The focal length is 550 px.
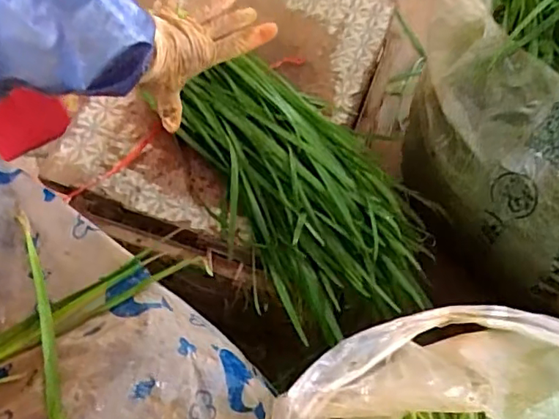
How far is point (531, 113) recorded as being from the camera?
49.3 cm

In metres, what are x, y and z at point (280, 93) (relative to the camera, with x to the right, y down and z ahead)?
(0.002, -0.128, 0.608)

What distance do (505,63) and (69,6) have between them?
0.379 metres

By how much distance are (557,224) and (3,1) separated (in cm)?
46.9

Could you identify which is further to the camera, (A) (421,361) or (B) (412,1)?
(B) (412,1)

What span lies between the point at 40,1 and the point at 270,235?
30.3 centimetres

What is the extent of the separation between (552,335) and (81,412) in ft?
1.065

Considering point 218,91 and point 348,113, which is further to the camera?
point 348,113

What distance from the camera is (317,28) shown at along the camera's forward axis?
714 millimetres

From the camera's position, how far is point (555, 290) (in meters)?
0.552

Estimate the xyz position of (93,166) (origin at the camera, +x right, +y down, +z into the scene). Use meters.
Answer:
(-0.209, -0.048, 0.619)

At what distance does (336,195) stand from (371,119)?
16.7 cm

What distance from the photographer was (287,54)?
0.680m

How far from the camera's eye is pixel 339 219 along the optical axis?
0.566 metres

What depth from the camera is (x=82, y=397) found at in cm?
32.9

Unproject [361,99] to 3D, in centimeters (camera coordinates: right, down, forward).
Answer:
(9.7, -13.0, 65.1)

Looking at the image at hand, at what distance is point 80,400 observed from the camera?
32.8cm

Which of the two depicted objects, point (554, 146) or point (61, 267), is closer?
point (61, 267)

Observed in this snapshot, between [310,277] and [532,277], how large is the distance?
0.734 feet

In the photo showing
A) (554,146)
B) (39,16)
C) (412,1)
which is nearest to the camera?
(39,16)

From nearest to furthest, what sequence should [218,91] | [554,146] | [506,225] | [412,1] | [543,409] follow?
[543,409]
[554,146]
[506,225]
[218,91]
[412,1]

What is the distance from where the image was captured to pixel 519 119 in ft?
1.646

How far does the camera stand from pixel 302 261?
22.37 inches
